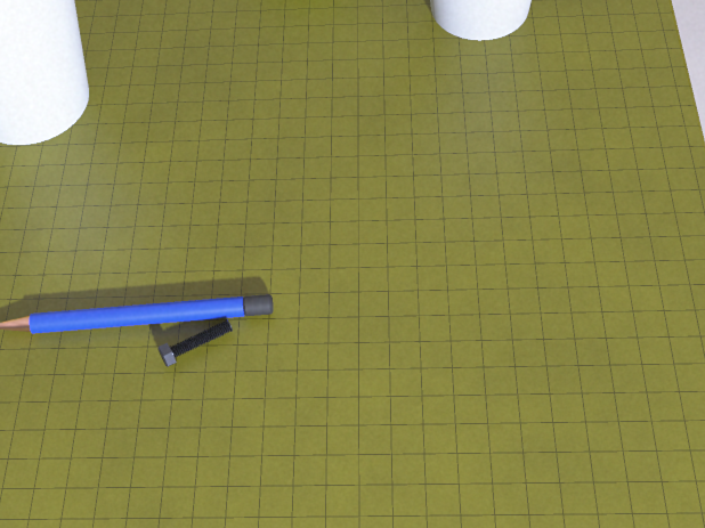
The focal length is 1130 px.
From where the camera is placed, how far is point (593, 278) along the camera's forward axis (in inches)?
19.96

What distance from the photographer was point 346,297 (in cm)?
50.7

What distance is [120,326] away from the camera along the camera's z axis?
0.503m

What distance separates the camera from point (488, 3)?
1.876ft

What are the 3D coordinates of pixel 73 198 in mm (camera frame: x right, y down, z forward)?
(-136, -32, 546)

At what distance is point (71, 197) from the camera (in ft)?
1.794

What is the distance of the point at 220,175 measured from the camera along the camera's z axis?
0.551 m

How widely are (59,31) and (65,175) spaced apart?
7.2cm

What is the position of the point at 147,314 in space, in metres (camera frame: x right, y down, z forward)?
(-0.090, 0.022, 0.496)

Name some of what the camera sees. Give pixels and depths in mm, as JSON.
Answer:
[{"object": "bolt", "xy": [193, 342], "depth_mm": 489}, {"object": "pen", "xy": [140, 314], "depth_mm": 496}]

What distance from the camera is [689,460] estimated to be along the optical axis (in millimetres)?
456

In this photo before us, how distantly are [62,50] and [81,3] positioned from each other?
104mm

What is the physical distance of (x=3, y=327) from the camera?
499mm

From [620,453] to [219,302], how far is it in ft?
0.593
